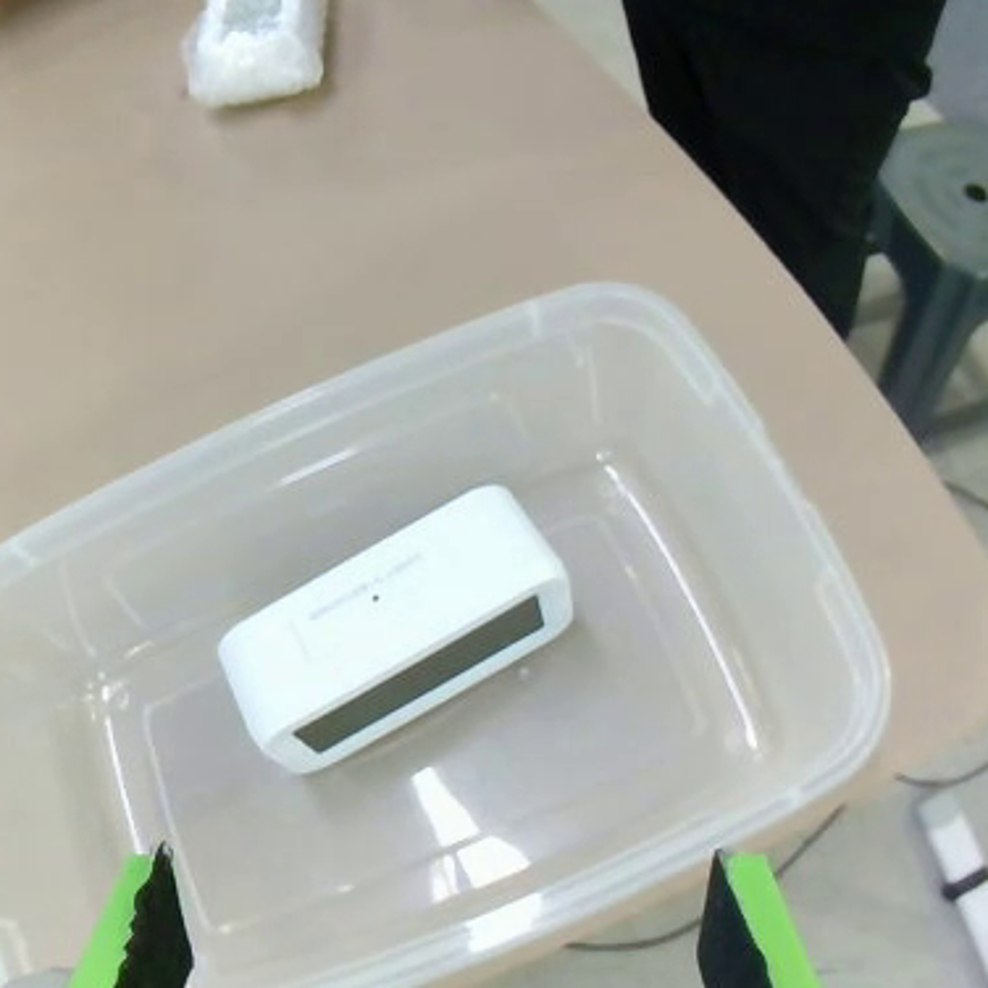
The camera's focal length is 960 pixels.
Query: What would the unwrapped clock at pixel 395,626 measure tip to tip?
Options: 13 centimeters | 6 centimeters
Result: 13 centimeters
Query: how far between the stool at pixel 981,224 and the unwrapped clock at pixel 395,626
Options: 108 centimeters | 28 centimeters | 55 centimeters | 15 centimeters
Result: 108 centimeters
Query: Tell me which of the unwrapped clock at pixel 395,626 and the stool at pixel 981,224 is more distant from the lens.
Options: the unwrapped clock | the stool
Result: the stool
